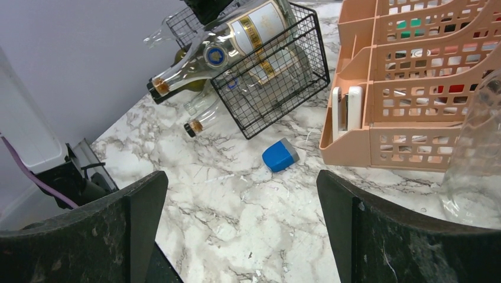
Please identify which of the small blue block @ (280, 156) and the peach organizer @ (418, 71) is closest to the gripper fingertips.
The small blue block.
